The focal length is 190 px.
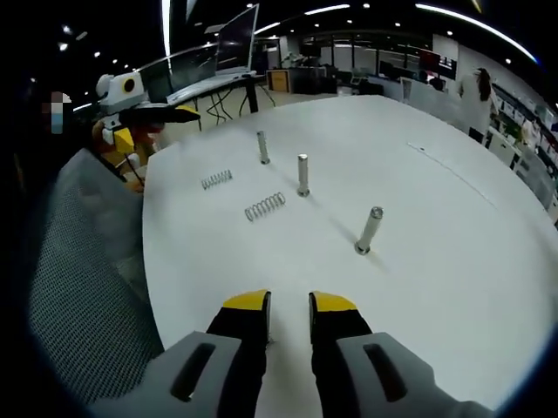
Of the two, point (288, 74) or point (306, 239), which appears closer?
point (306, 239)

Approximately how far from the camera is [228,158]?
13.50 inches

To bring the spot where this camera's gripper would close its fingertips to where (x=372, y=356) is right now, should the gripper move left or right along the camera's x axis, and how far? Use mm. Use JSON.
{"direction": "right", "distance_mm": 27}

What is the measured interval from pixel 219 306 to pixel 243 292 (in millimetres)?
29

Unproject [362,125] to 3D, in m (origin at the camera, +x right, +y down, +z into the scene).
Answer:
(0.209, -0.240, 0.441)

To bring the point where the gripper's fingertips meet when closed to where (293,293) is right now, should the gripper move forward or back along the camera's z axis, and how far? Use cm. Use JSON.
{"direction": "forward", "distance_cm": 3.5}

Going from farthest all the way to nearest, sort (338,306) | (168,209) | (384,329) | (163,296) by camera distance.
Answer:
(168,209) > (163,296) > (384,329) > (338,306)

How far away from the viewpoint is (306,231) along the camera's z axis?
21.0 centimetres

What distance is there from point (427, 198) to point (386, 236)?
0.416 feet

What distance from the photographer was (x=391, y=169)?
0.948 ft

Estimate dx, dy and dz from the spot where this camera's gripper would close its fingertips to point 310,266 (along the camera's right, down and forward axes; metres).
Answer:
(0.020, -0.007, 0.054)

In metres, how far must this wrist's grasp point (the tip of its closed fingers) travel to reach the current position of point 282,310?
0.037

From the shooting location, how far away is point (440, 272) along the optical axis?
0.151 metres

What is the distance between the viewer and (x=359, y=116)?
19.79 inches

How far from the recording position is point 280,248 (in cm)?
19.7

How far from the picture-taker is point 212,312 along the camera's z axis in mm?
149

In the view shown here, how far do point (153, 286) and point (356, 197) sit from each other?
0.951 ft

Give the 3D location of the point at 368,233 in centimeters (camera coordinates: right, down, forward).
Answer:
(7.6, 2.0, 16.0)

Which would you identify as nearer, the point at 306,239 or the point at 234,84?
the point at 306,239

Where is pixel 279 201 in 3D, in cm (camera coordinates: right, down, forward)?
(-1.0, -1.5, 24.7)

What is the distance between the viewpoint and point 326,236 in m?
0.203

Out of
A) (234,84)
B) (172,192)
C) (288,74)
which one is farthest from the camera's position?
(288,74)

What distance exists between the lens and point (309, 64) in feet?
12.855

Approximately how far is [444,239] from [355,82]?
550.3 cm

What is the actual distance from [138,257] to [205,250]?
0.129m

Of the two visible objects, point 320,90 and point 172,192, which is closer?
point 172,192

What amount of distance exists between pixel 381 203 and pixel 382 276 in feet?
0.362
